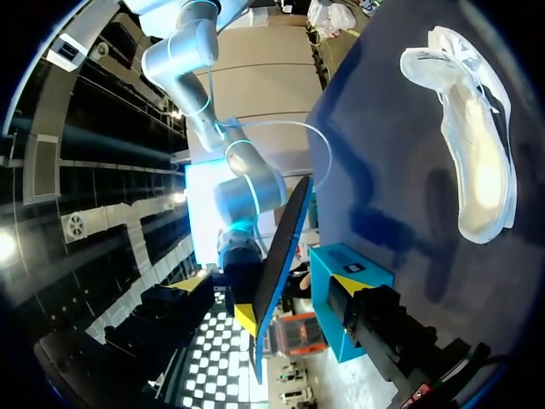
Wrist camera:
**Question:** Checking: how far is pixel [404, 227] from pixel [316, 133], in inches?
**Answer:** 25.8 inches.

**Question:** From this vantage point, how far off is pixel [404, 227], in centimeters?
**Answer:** 32.4 centimeters.

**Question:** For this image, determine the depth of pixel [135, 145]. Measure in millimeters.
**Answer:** 3776 millimeters.

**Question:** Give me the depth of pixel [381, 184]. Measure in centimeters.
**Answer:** 39.5 centimeters.

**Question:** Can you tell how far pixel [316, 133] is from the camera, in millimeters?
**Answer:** 822 millimeters.

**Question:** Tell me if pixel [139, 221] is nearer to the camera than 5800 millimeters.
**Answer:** Yes.

